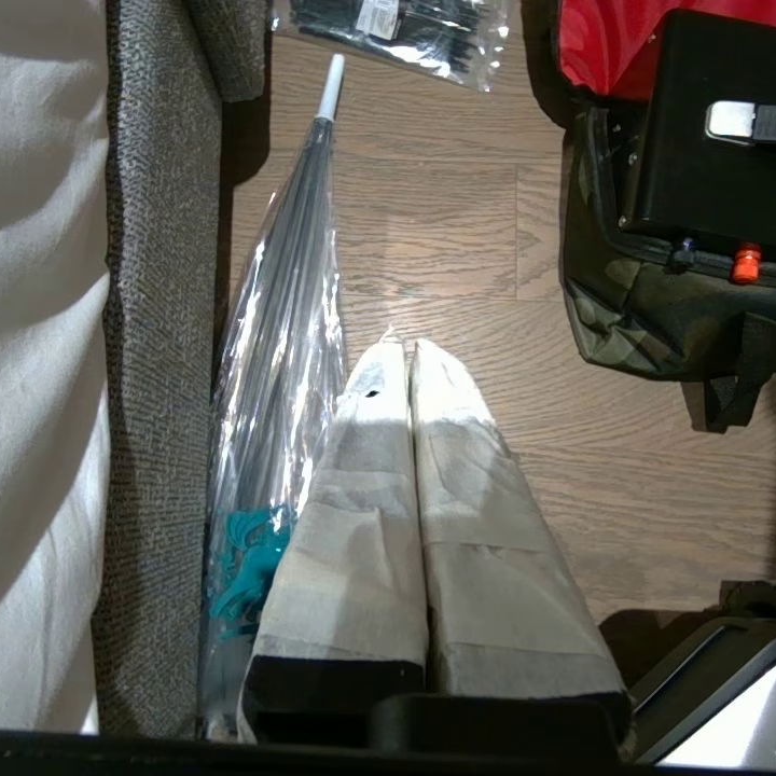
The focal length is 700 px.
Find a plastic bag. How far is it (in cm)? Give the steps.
Position in the image: (282, 375)
Endpoints: (202, 716), (331, 165)
Span in the image = √((331 - 202)² + (716 - 165)²) = 566 px
Actual span ≈ 48.5 cm
Distance = focal length × actual span / span in the image = 700 × 48.5 / 566 = 60.0 cm
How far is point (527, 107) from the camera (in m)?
0.660
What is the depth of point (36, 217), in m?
0.239
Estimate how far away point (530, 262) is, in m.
0.644
